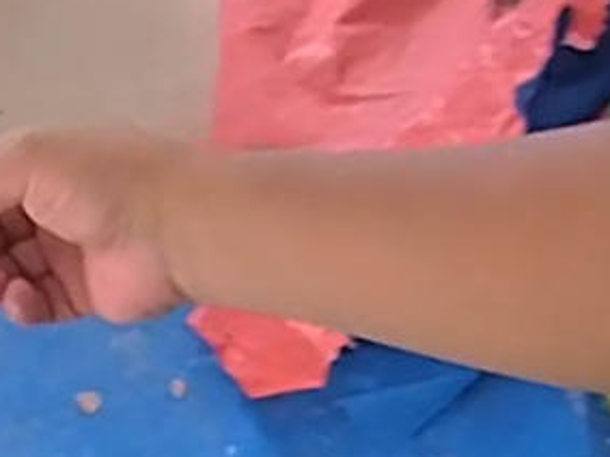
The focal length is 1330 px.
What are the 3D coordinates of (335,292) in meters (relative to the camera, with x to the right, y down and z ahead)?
(0.011, 0.024, 0.497)

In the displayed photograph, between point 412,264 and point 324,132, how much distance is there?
51.66 inches

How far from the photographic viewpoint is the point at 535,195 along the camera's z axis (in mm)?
462

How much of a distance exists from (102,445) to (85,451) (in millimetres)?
21

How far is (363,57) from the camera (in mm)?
1798

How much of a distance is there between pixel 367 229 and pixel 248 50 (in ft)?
4.401

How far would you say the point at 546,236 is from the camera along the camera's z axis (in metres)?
0.461

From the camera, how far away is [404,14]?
5.991ft

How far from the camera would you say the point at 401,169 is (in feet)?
1.575

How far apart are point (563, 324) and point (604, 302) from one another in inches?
0.67

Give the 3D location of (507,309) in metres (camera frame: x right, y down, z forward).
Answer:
(0.072, 0.029, 0.474)

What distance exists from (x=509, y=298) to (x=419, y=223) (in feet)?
0.136

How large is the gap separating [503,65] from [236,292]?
3.560 feet

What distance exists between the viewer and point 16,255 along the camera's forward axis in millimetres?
577

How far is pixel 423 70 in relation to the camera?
5.598ft

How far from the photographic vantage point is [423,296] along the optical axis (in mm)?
483

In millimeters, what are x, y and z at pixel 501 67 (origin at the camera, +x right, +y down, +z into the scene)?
(224, -183, 1553)

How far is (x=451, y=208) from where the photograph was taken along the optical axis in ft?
1.547
